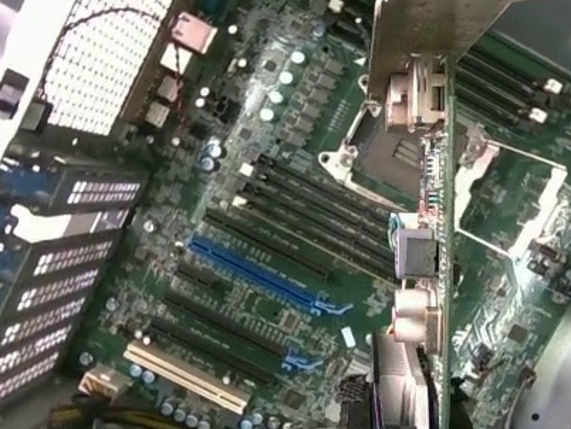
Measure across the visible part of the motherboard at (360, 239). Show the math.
Real size: about 30.7 cm
Edges: (134, 124), (550, 336)
Size in the image = sqrt((550 - 134)^2 + (336 - 124)^2) = 467 px
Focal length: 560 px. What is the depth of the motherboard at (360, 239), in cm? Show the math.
Distance from the camera = focal length * real size / size in the image = 560 * 30.7 / 467 = 36.8 cm
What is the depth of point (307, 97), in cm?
36.4
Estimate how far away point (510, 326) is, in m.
0.379
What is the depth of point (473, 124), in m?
0.366
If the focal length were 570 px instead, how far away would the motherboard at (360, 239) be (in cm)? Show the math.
Distance from the camera = focal length * real size / size in the image = 570 * 30.7 / 467 = 37.5 cm
